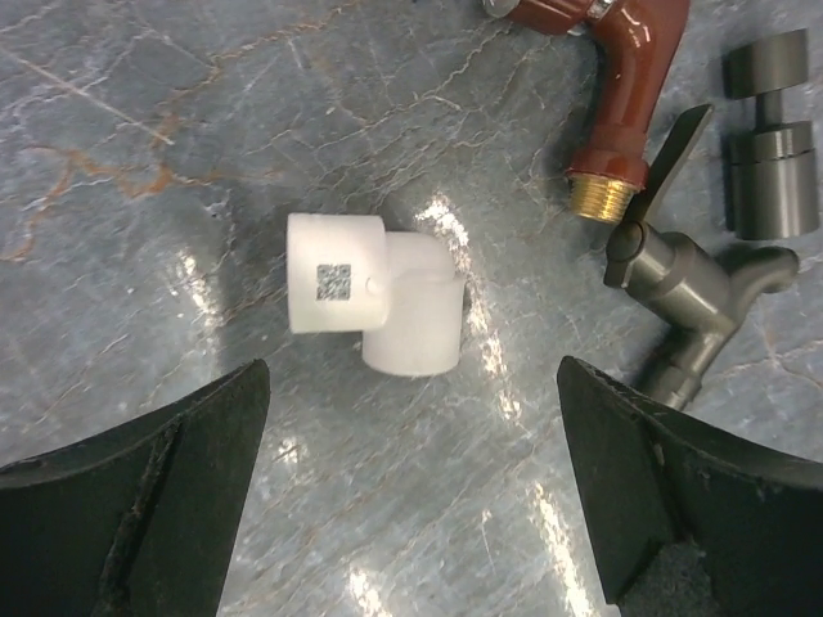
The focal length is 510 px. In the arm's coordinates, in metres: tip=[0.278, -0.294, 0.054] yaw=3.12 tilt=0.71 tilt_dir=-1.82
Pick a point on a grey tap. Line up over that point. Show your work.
Grey tap: pixel (664, 270)
Going straight down, the gripper lands at: (406, 360)
Error right in the picture ~ 0.093 m
Error up in the picture ~ 0.026 m
Picture right, in the arm's axes = (cos(yaw), sin(yaw)) = (cos(3.12), sin(3.12)) = (-1.000, 0.022)
Picture up, in the arm's axes = (-sin(yaw), cos(yaw)) = (-0.022, -1.000)
Move = error right * picture right + error up * picture up = 0.093 * (-1.000, 0.022) + 0.026 * (-0.022, -1.000) = (-0.094, -0.024) m
Target = tip + move = (0.278, -0.294) + (-0.094, -0.024) = (0.184, -0.318) m
Length of the move = sqrt((-0.094)**2 + (-0.024)**2) = 0.097 m
Lined up before moving (within 0.02 m)? 0.097 >= 0.02, so no
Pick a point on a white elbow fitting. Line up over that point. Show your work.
White elbow fitting: pixel (358, 277)
Going straight down, the gripper lands at: (406, 360)
Error right in the picture ~ -0.015 m
Error up in the picture ~ 0.028 m
Picture right, in the arm's axes = (cos(yaw), sin(yaw)) = (cos(3.12), sin(3.12)) = (-1.000, 0.022)
Picture up, in the arm's axes = (-sin(yaw), cos(yaw)) = (-0.022, -1.000)
Move = error right * picture right + error up * picture up = -0.015 * (-1.000, 0.022) + 0.028 * (-0.022, -1.000) = (0.014, -0.028) m
Target = tip + move = (0.278, -0.294) + (0.014, -0.028) = (0.292, -0.322) m
Length of the move = sqrt(0.014**2 + (-0.028)**2) = 0.031 m
Lined up before moving (within 0.02 m)? 0.031 >= 0.02, so no
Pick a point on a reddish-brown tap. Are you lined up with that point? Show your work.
Reddish-brown tap: pixel (638, 32)
Going straight down, the gripper lands at: (406, 360)
Error right in the picture ~ 0.077 m
Error up in the picture ~ 0.103 m
Picture right, in the arm's axes = (cos(yaw), sin(yaw)) = (cos(3.12), sin(3.12)) = (-1.000, 0.022)
Picture up, in the arm's axes = (-sin(yaw), cos(yaw)) = (-0.022, -1.000)
Move = error right * picture right + error up * picture up = 0.077 * (-1.000, 0.022) + 0.103 * (-0.022, -1.000) = (-0.079, -0.101) m
Target = tip + move = (0.278, -0.294) + (-0.079, -0.101) = (0.199, -0.395) m
Length of the move = sqrt((-0.079)**2 + (-0.101)**2) = 0.128 m
Lined up (within 0.02 m)? 0.128 >= 0.02, so no
